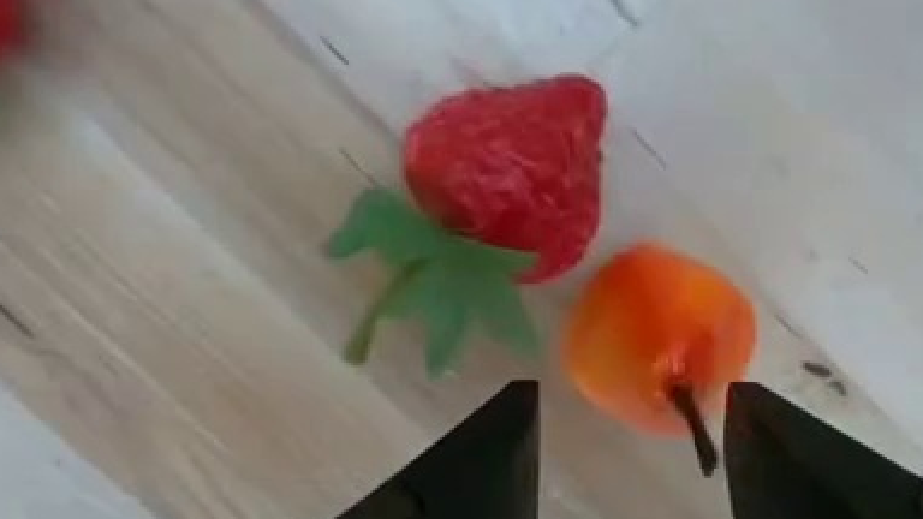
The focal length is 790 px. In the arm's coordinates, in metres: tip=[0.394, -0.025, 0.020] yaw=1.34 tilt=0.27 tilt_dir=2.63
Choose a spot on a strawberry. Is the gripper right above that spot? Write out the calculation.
Strawberry: at (508, 166)
Spot straight below the gripper: (622, 389)
Error right in the image ~ -0.017 m
Error up in the image ~ 0.035 m
Image right, in the arm's axes = (cos(yaw), sin(yaw)) = (cos(1.34), sin(1.34)) = (0.229, 0.973)
Image up, in the arm's axes = (-sin(yaw), cos(yaw)) = (-0.973, 0.229)
Move = error right * image right + error up * image up = -0.017 * (0.229, 0.973) + 0.035 * (-0.973, 0.229) = (-0.038, -0.009) m
New position = tip + move = (0.394, -0.025) + (-0.038, -0.009) = (0.356, -0.034) m
Length of the move = sqrt((-0.038)**2 + (-0.009)**2) = 0.039 m
Lined up (within 0.02 m)? 0.039 >= 0.02, so no
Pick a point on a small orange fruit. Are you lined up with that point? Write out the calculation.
Small orange fruit: at (659, 332)
Spot straight below the gripper: (622, 389)
Error right in the image ~ 0.006 m
Error up in the image ~ 0.009 m
Image right, in the arm's axes = (cos(yaw), sin(yaw)) = (cos(1.34), sin(1.34)) = (0.229, 0.973)
Image up, in the arm's axes = (-sin(yaw), cos(yaw)) = (-0.973, 0.229)
Move = error right * image right + error up * image up = 0.006 * (0.229, 0.973) + 0.009 * (-0.973, 0.229) = (-0.007, 0.008) m
New position = tip + move = (0.394, -0.025) + (-0.007, 0.008) = (0.387, -0.017) m
Length of the move = sqrt((-0.007)**2 + 0.008**2) = 0.011 m
Lined up (within 0.02 m)? 0.011 < 0.02, so yes
